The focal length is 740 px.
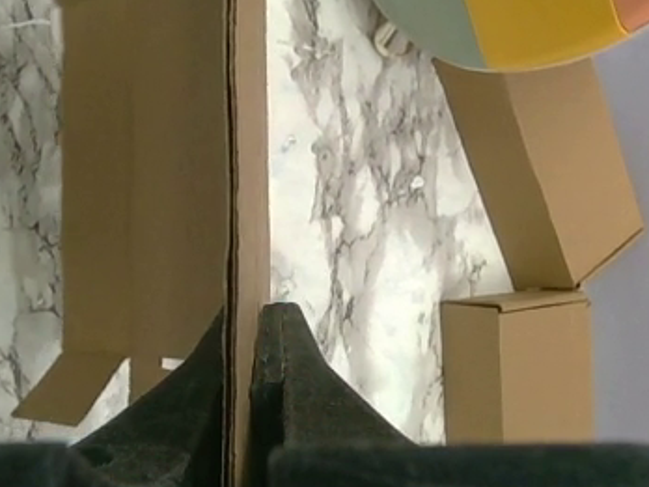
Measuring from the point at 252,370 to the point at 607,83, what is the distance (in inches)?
21.92

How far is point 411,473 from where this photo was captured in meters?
0.034

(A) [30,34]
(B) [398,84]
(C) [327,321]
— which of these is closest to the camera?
(A) [30,34]

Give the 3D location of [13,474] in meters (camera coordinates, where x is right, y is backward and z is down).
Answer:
(-0.014, -0.033, 0.011)

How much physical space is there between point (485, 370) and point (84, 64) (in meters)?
0.309

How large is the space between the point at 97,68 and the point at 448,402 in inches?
12.76

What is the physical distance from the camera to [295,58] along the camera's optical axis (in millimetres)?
442

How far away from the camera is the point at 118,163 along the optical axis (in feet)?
0.997

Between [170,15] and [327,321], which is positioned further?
[327,321]

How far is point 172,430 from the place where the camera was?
0.082 meters

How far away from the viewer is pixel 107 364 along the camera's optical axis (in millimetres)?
307

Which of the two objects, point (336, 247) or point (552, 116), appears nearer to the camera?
point (336, 247)

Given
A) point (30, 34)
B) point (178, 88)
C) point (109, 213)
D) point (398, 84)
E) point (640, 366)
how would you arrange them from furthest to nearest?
point (640, 366) > point (398, 84) > point (30, 34) > point (109, 213) > point (178, 88)

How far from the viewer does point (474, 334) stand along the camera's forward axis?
0.484 meters

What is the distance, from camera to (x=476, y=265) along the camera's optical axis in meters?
0.528

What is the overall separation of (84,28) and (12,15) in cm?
6.3

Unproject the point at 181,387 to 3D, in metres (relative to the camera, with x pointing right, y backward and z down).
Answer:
(-0.019, -0.096, 0.019)

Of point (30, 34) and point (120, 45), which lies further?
point (30, 34)

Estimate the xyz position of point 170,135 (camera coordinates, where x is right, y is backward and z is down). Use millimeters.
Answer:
(-61, -286, -43)

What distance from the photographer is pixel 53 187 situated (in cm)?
36.0

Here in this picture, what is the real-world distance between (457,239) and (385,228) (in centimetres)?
6.6

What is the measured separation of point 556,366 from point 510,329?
5.4cm

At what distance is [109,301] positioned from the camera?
30.9 centimetres
